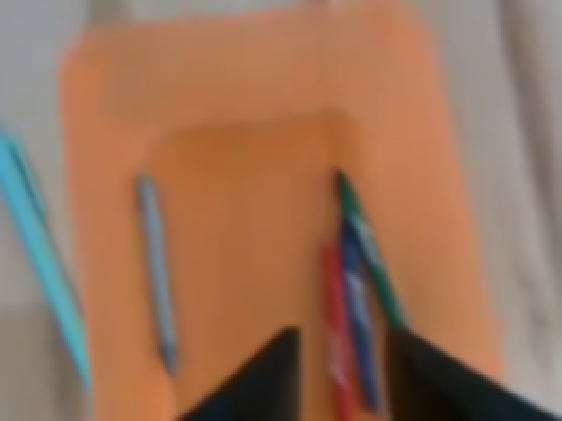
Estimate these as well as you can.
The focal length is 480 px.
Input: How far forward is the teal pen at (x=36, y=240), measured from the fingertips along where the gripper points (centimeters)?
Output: 10.0
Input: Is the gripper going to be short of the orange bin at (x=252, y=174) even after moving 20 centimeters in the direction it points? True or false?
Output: False
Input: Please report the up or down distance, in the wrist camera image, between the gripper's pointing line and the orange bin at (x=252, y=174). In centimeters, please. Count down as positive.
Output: -1.8
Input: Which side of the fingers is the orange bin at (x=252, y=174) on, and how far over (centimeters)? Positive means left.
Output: +3.5
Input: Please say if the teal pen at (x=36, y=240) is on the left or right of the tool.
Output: left
